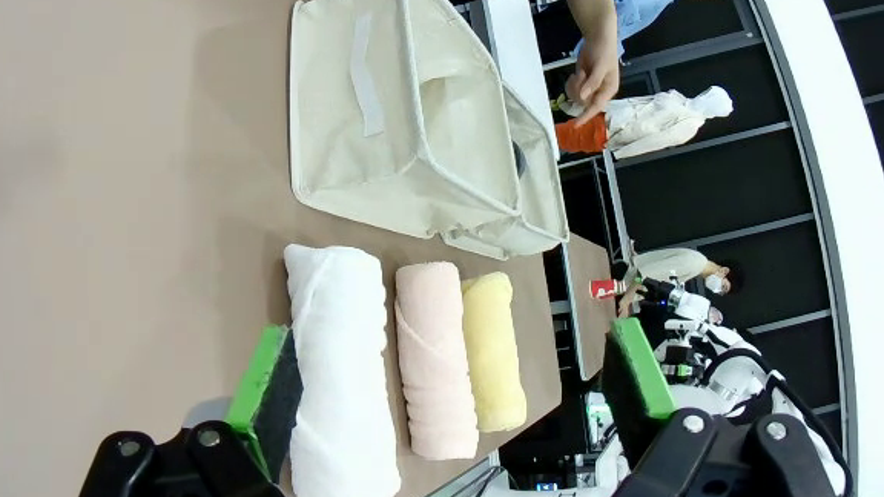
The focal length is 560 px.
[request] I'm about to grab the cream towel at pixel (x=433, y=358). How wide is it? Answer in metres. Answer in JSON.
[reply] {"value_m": 0.069}
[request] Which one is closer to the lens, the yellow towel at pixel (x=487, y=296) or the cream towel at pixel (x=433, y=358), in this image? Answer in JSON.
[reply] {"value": "cream towel"}
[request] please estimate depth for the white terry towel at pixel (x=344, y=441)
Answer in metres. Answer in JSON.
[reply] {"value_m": 0.367}
